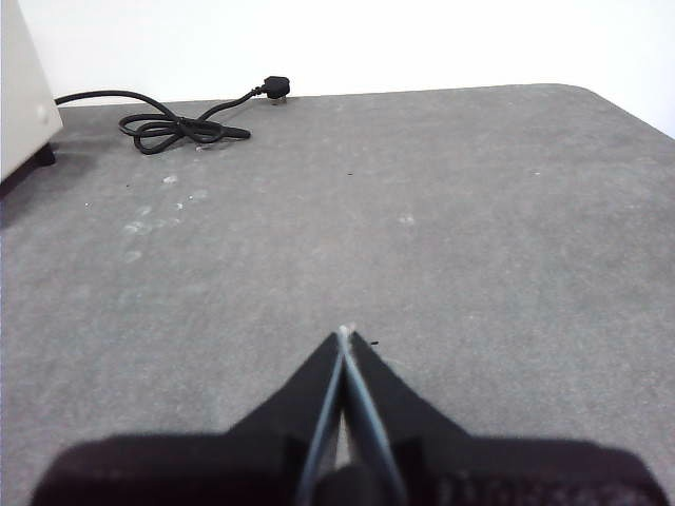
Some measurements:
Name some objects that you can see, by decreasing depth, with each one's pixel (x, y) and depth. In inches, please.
black power cord: [200, 130], 22.3 in
white appliance: [30, 116], 18.7 in

